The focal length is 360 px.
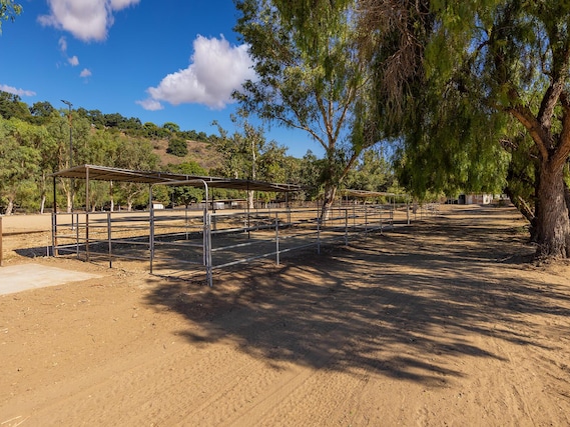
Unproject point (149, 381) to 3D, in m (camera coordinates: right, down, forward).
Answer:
(-1.18, 1.47, 3.12)

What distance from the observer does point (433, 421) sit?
2.47 m

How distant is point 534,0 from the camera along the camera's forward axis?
6406mm

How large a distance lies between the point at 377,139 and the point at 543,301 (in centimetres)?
505

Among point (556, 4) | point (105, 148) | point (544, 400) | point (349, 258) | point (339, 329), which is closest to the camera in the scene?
point (544, 400)

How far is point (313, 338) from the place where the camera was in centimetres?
402

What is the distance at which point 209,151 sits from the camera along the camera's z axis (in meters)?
43.8

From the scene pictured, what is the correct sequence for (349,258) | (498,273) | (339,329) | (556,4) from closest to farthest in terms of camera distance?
1. (339,329)
2. (556,4)
3. (498,273)
4. (349,258)

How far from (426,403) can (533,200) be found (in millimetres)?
13868

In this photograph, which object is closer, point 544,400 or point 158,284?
point 544,400

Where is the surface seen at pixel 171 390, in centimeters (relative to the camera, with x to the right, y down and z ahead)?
(-94, 147, 296)

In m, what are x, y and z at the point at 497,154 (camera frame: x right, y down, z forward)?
(5.85, -1.63, 9.71)

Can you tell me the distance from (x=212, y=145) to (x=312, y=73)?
22.6 m

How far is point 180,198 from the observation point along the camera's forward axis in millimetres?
63882

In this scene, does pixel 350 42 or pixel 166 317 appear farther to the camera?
pixel 350 42

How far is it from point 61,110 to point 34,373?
52315 millimetres

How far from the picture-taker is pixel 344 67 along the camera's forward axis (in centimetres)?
699

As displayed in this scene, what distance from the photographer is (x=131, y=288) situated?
623 cm

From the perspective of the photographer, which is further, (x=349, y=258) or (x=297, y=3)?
(x=349, y=258)

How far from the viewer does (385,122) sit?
25.6ft

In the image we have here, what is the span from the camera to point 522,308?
16.3ft

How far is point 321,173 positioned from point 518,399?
50.3 ft

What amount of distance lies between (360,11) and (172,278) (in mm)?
6022
